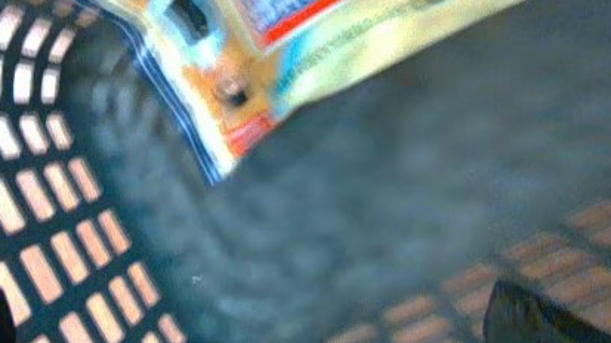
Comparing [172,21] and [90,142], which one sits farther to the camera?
[90,142]

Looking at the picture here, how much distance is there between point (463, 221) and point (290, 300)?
4.51 inches

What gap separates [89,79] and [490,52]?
24.1 centimetres

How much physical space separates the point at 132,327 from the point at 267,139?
0.427 feet

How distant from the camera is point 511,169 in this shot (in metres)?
0.289

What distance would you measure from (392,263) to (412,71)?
0.115 m

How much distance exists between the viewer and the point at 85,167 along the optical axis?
0.921 feet

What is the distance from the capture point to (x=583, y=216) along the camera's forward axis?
10.76 inches

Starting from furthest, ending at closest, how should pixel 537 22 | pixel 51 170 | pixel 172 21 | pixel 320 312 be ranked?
1. pixel 320 312
2. pixel 537 22
3. pixel 51 170
4. pixel 172 21

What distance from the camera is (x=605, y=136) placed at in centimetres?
28.1

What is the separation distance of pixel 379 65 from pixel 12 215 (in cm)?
20.7

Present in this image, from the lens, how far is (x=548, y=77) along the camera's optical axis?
11.01 inches

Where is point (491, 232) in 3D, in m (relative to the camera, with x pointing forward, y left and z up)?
(0.293, -0.107, -0.035)

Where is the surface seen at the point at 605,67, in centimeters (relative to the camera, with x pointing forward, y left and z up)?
(27.7, -16.3, 5.8)

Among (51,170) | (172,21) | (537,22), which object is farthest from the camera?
(537,22)

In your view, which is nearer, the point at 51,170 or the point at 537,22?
the point at 51,170

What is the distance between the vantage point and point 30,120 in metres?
0.248

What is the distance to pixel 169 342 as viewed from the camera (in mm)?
275

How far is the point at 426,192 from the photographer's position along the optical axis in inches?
11.54

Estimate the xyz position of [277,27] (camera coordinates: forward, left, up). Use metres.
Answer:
(0.243, 0.015, 0.074)

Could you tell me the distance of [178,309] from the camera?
0.983ft

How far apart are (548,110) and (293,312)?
19.0 cm

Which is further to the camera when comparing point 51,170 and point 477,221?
point 477,221
